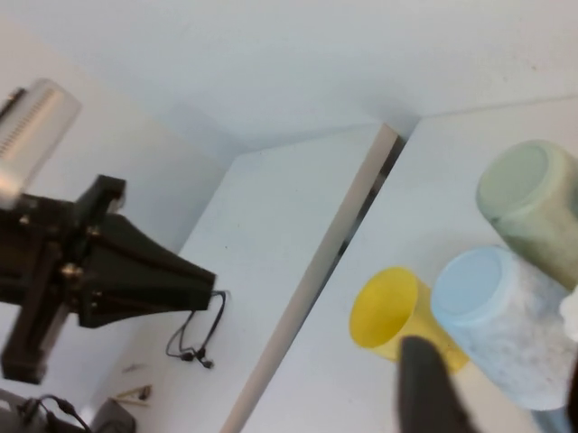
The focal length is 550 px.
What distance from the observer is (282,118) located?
0.963m

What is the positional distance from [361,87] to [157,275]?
1.727 ft

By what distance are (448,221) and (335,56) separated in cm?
26.9

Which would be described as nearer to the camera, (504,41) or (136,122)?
(504,41)

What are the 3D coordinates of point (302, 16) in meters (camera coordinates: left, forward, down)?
(-0.018, 0.672, -0.258)

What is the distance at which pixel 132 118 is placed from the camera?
1189mm

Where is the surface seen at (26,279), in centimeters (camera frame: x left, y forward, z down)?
(13.6, 28.9, 2.7)

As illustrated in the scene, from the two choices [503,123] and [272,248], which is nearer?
[503,123]

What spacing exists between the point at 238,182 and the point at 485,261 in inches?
35.86

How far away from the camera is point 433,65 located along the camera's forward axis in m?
0.635

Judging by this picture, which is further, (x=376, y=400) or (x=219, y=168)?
(x=219, y=168)

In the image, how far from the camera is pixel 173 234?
4.168 feet

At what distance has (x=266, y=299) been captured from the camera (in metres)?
0.835

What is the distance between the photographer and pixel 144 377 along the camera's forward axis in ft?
3.417

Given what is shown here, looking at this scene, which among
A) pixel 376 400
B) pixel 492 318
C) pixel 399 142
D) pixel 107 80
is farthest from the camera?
pixel 107 80

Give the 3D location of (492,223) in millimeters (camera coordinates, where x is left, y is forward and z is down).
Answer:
(-127, 342, -3)

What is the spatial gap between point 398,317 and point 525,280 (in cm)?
21.2

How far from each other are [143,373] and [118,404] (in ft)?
0.256

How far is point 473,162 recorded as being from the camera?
61.9 centimetres

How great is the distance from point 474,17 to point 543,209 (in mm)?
297

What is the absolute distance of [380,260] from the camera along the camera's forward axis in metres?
0.661

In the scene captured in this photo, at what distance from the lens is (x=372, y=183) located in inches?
32.67

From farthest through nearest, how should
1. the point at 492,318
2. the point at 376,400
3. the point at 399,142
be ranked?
the point at 399,142, the point at 376,400, the point at 492,318
